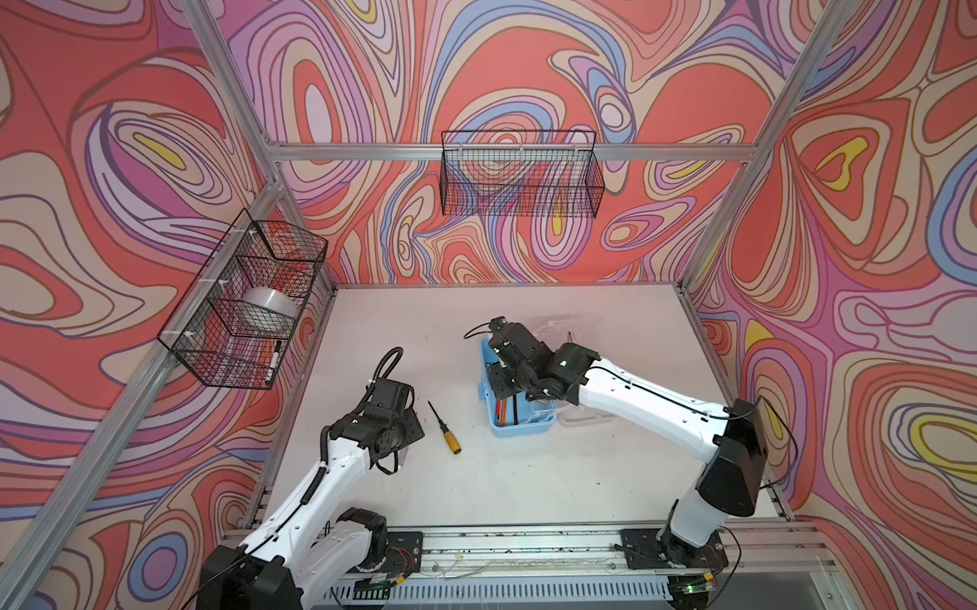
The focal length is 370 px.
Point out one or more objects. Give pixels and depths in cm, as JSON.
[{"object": "yellow handled screwdriver", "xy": [453, 445], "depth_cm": 88.1}]
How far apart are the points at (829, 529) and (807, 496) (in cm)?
6.9
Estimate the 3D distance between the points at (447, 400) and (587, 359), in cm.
50.7
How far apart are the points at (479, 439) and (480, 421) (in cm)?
4.5
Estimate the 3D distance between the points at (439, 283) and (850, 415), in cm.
107.3
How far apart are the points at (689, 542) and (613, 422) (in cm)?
33.4
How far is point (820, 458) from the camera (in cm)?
75.6
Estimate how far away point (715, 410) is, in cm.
46.4
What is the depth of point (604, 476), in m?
0.855
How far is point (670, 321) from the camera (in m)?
1.140
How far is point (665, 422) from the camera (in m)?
0.477
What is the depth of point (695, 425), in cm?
45.7
